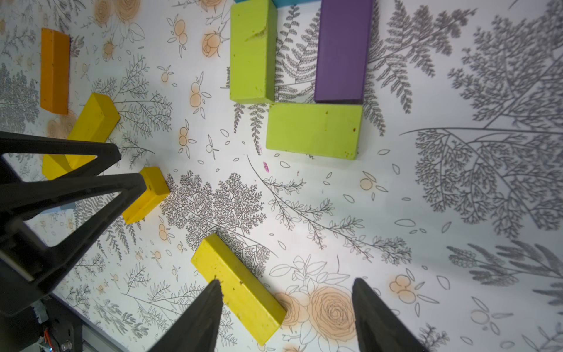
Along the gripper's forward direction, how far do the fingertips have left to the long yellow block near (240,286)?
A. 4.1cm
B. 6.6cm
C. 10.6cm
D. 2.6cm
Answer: A
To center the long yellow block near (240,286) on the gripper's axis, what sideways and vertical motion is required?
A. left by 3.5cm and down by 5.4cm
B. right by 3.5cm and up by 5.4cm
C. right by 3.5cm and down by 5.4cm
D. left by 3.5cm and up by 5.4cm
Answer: A
